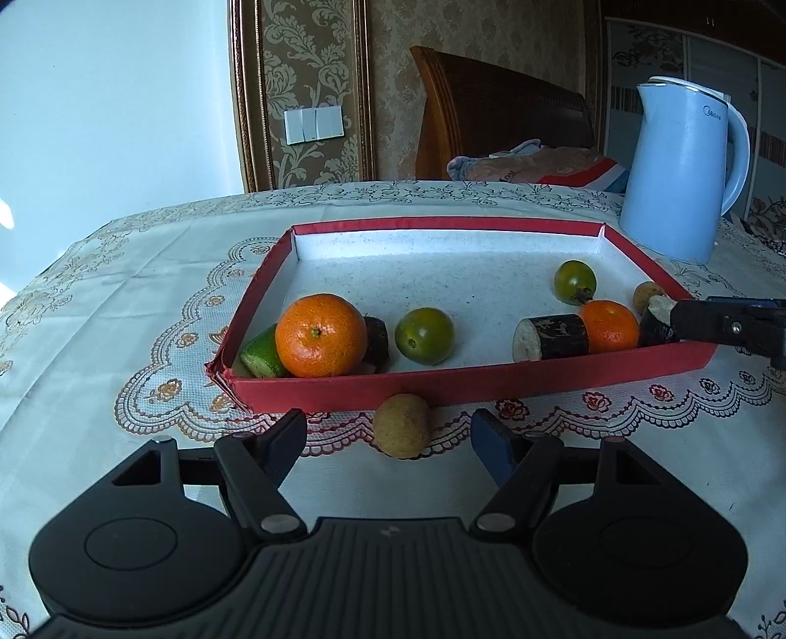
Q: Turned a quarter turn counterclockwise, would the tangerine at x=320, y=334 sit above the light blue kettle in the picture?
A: no
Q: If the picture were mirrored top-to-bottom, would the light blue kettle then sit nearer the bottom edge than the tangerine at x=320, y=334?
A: yes
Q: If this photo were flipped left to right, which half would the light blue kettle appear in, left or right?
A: left
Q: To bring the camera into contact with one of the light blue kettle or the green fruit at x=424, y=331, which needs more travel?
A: the light blue kettle
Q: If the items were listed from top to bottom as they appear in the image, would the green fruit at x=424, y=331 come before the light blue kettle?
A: no
